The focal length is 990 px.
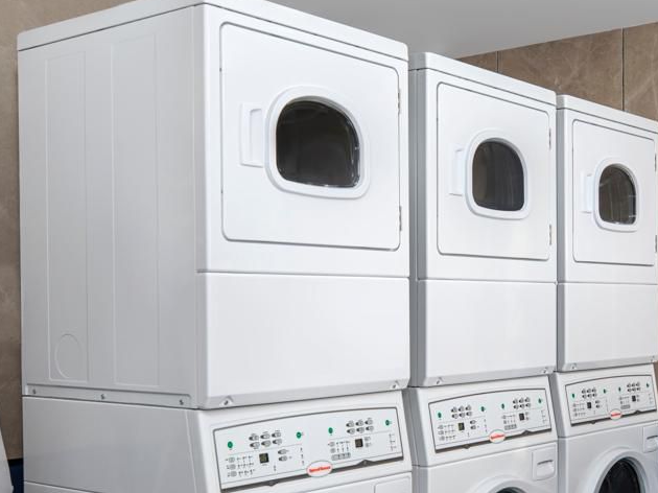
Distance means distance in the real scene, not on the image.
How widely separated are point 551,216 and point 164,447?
1.53 metres

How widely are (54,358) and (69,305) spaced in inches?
5.7

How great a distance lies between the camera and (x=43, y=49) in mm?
2569

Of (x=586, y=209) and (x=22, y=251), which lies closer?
(x=22, y=251)

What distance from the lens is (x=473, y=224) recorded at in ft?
9.30

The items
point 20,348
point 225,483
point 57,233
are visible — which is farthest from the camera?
point 20,348

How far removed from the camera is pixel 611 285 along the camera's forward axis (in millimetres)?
3346

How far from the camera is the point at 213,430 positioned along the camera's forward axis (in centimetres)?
213

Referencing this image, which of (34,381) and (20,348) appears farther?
(20,348)

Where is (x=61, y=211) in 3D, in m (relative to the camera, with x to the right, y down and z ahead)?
(-0.64, -0.08, 2.50)

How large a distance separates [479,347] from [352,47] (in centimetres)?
93

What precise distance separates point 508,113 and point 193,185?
1203 millimetres

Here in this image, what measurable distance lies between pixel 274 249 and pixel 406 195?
476mm

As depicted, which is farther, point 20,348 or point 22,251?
point 20,348

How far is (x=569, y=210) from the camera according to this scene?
126 inches

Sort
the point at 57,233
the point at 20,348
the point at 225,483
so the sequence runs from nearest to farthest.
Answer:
the point at 225,483 → the point at 57,233 → the point at 20,348

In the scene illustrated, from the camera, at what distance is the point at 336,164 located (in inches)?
95.3

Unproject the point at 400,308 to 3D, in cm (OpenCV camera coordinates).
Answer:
(19, 16, 254)

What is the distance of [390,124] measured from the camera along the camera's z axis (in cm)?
254

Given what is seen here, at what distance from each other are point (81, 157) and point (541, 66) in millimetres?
2364

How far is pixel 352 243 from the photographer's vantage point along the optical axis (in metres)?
2.42

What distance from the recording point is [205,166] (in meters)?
2.13

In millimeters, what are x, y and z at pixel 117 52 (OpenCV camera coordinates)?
(-471, -434, 2366)
